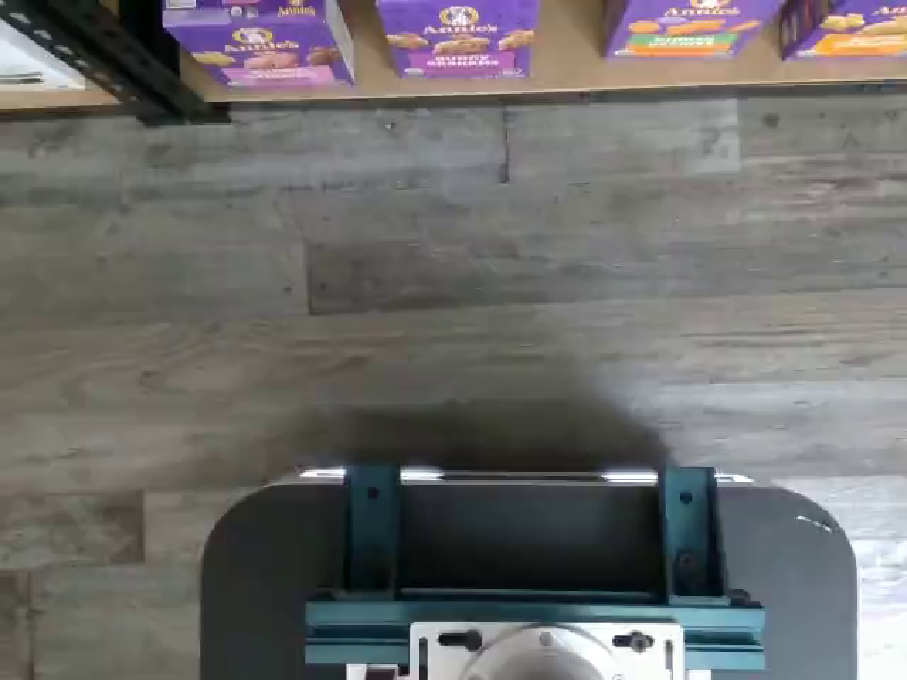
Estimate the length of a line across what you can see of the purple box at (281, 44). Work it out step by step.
Real span ≈ 14.0 cm
Edge pixels: (180, 44), (339, 44)
Span in the image = 339 - 180 = 159 px
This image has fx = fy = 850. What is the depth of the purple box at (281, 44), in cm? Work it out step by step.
Depth = focal length × real span / span in the image = 850 × 14.0 / 159 = 74.8 cm
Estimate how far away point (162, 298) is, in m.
0.997
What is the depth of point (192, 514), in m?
0.995
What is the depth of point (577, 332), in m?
0.981
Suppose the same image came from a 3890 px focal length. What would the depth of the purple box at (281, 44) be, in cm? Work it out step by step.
Depth = focal length × real span / span in the image = 3890 × 14.0 / 159 = 342.5 cm
